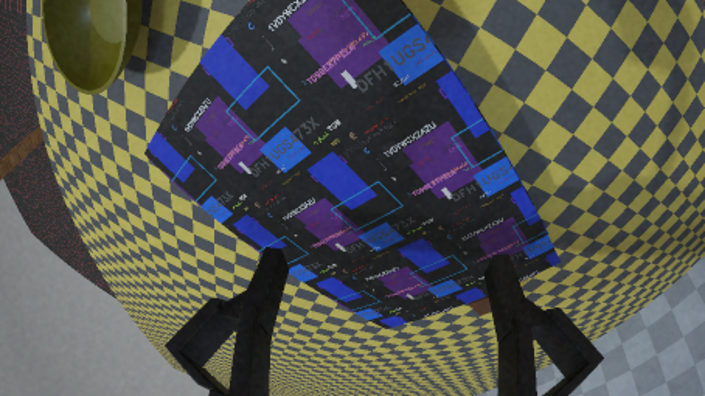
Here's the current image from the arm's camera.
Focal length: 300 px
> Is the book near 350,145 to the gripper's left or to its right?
Left
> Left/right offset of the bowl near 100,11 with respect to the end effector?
18.5 cm to the left
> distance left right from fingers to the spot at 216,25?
9.1 cm to the left
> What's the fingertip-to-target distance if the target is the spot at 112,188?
27.7 cm
